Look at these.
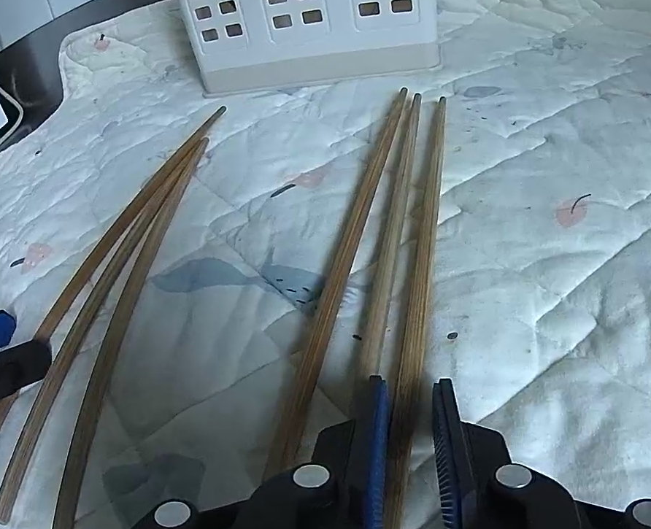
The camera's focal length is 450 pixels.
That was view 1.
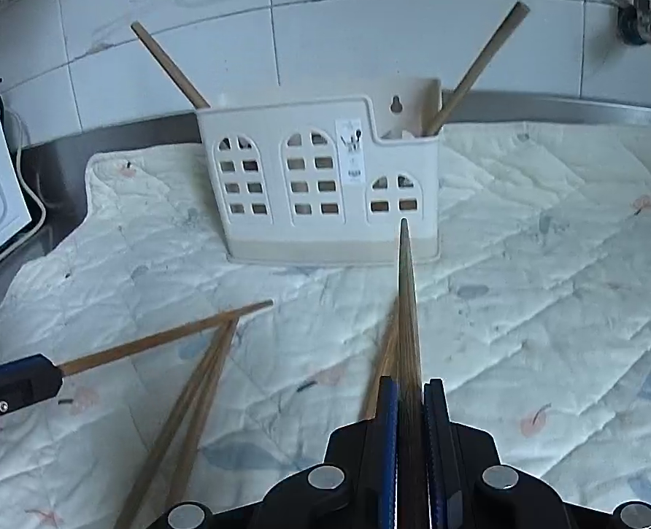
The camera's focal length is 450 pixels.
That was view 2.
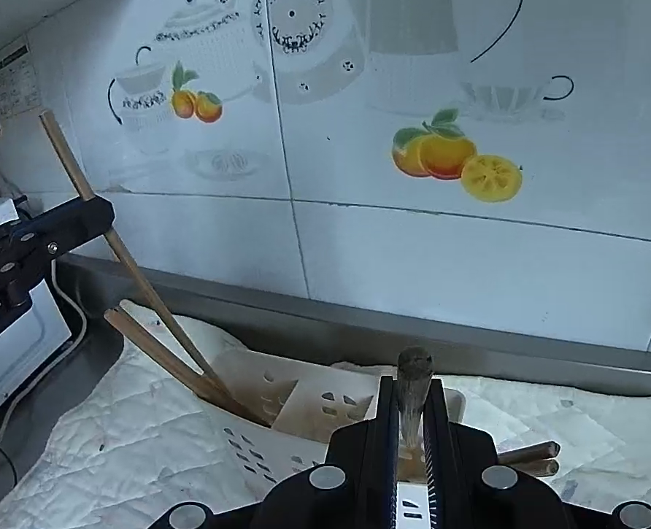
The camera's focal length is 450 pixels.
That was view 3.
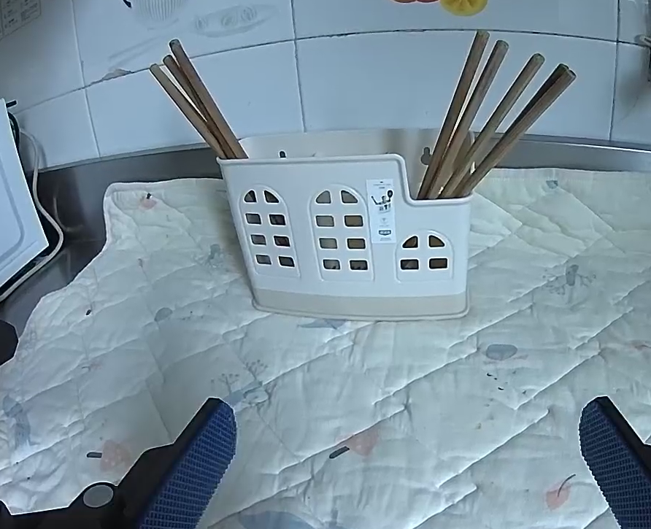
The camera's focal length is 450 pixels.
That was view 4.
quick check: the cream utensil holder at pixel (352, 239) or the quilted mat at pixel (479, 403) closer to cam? the quilted mat
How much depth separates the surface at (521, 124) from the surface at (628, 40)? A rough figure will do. about 8 cm
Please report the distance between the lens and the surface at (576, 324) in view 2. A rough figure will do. about 27 cm
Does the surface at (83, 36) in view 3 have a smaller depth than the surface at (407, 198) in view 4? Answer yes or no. no
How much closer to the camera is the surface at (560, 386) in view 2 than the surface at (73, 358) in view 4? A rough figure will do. 15 cm
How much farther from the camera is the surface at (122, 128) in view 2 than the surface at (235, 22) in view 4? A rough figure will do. 10 cm
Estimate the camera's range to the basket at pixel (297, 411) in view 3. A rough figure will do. about 34 cm
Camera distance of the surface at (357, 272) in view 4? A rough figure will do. about 36 cm
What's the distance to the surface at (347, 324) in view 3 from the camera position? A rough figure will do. about 43 cm
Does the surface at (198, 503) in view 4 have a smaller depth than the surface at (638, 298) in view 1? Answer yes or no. yes
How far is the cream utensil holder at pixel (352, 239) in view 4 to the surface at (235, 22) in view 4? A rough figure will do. about 30 cm
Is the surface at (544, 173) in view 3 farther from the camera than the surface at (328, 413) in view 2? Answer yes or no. yes
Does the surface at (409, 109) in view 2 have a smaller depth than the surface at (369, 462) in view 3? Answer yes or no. no
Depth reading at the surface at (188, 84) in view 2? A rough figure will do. about 33 cm
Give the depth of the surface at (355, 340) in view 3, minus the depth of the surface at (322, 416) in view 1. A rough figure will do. 30 cm
